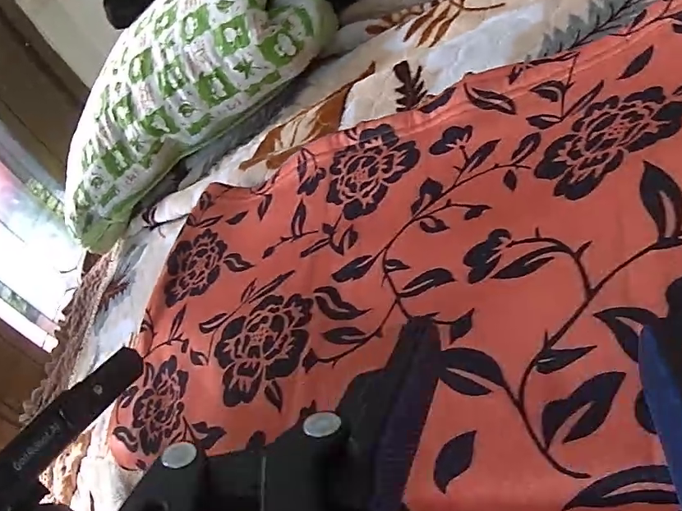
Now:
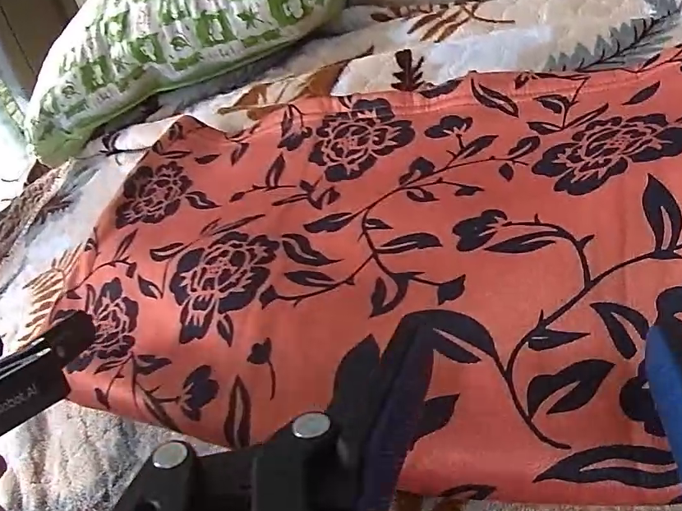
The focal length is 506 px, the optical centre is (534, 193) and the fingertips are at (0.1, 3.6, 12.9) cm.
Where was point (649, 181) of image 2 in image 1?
[645, 168]
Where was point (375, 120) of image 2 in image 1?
[381, 147]
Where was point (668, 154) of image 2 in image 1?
[665, 135]
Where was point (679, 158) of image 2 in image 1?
[676, 138]
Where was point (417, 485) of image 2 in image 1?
out of view
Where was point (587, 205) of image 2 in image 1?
[585, 209]
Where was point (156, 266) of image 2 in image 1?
[204, 338]
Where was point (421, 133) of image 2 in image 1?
[427, 152]
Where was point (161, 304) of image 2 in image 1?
[206, 369]
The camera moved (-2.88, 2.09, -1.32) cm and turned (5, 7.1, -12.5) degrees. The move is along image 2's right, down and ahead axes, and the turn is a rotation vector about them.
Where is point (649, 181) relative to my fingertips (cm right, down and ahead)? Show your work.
In image 1: (645, 168)
Lens distortion: small
Corrected for the turn = (645, 168) rotated by (-5, -7.1, 12.5) degrees = (579, 229)
Shift in x = 579 - 649 = -70 px
Pixels from centre = 579 - 534 = 45 px
Depth = (focal length * move right - pixels from centre * move ahead) / shift = (506 * (-2.88) - 45 * (-1.32)) / (-70) = (-1457.28 - (-59.4)) / (-70) = -1397.88 / (-70) = 20.0 cm
Right of the camera = (x - centre x) * depth / focal length = (649 - 534) * 20.0 / 506 = 4.5 cm
Down from the camera = (y - centre y) * depth / focal length = (181 - 193) * 20.0 / 506 = -0.5 cm
Offset = (right, down, depth) - fingertips = (4.5, -0.5, 20.0) - (0.1, 3.6, 12.9) = (4.4, -4.1, 7.1) cm
Between the fingers? no
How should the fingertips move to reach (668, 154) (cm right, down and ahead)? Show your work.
In image 1: (665, 135)
Lens distortion: small
Corrected for the turn = (665, 135) rotated by (-5, -7.1, 12.5) degrees = (604, 202)
Shift in x = 604 - 668 = -64 px
Pixels from centre = 604 - 534 = 70 px
Depth = (focal length * move right - pixels from centre * move ahead) / shift = (506 * (-2.88) - 70 * (-1.32)) / (-64) = (-1457.28 - (-92.4)) / (-64) = -1364.88 / (-64) = 21.3 cm
Right of the camera = (x - centre x) * depth / focal length = (668 - 534) * 21.3 / 506 = 5.6 cm
Down from the camera = (y - centre y) * depth / focal length = (154 - 193) * 21.3 / 506 = -1.6 cm
Offset = (right, down, depth) - fingertips = (5.6, -1.6, 21.3) - (0.1, 3.6, 12.9) = (5.5, -5.2, 8.4) cm
Between the fingers? no
